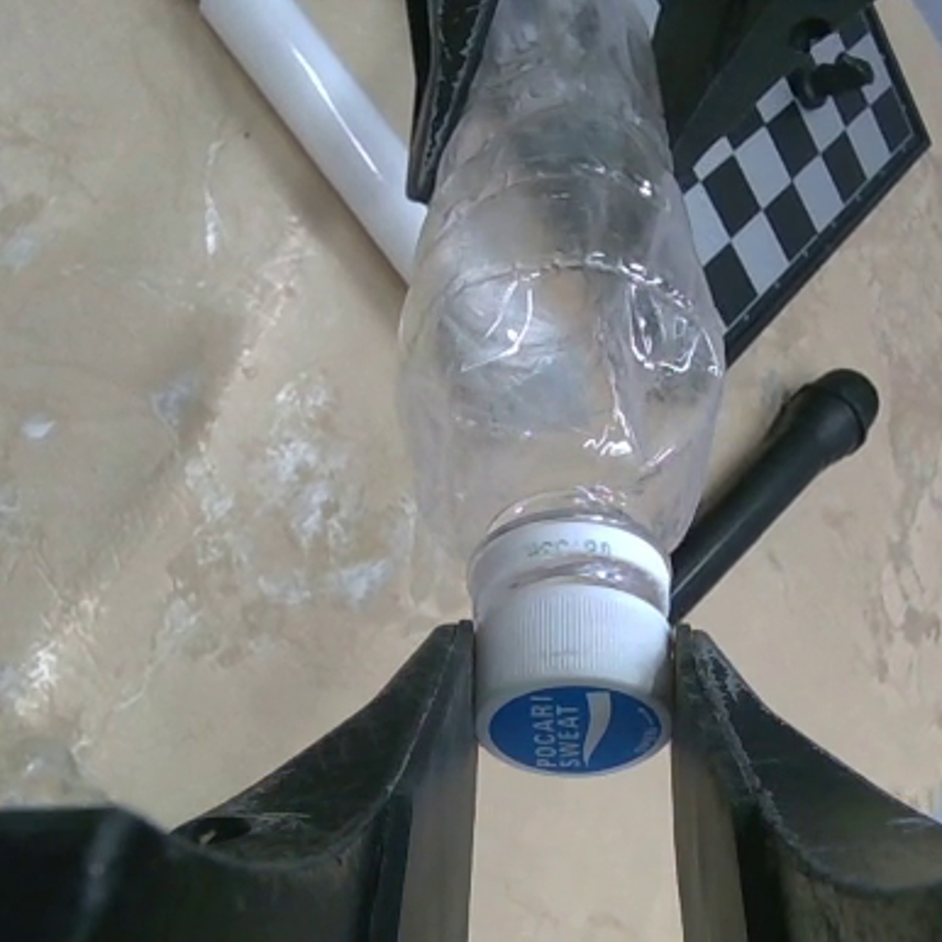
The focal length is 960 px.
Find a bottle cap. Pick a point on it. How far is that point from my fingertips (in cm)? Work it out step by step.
Where the fingertips would meet: at (576, 652), depth ≈ 14.9 cm
Bottle cap: at (569, 655), depth ≈ 13.0 cm
Ahead = object depth − fingertip depth = 13.0 − 14.9 = -1.9 cm
Right of the fingertips ≈ -0.1 cm
Down from the fingertips ≈ -0.2 cm
Total distance = √(ahead² + right² + down²) = √((-1.9)² + (-0.1)² + (-0.2)²) = 1.9 cm
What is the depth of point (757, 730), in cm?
10.1
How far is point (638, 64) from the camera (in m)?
0.213
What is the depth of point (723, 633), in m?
0.535
